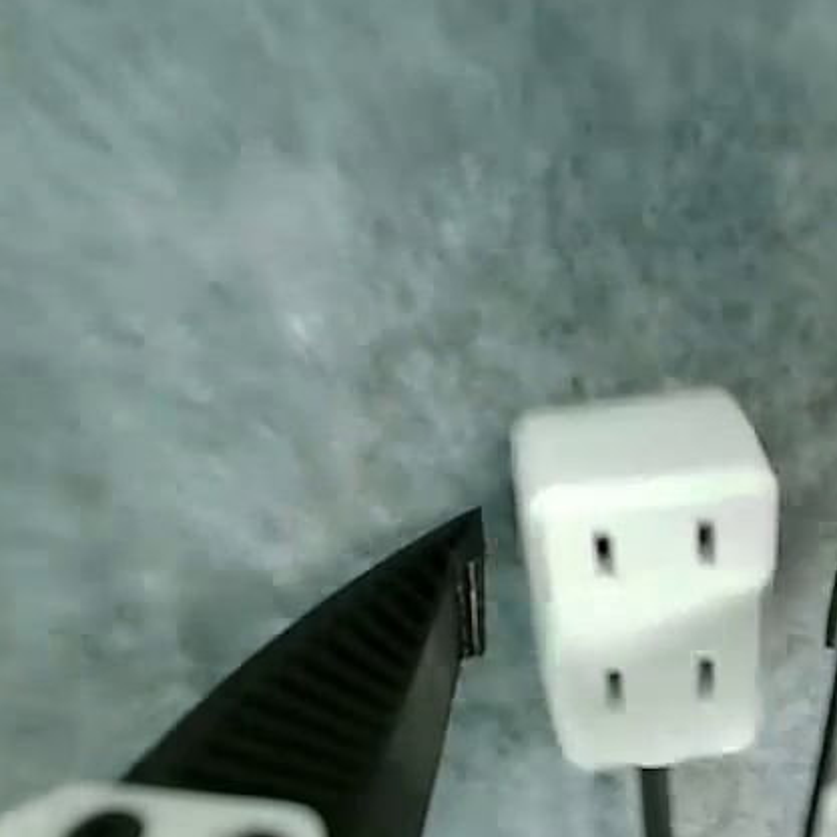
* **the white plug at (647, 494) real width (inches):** 1.2
